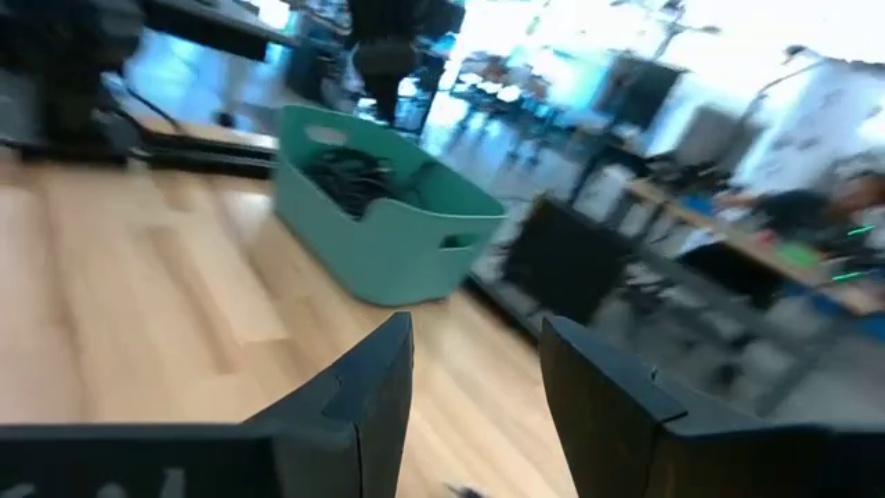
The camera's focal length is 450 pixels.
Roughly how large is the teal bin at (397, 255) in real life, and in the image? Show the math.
True size ~ 25.8 cm
Edges: (279, 150), (466, 274)
Size in pixels = sqrt((466 - 279)**2 + (274 - 150)**2) = 224 px
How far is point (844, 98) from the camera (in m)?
2.880
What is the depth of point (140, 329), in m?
0.310
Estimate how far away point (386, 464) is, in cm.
7.8
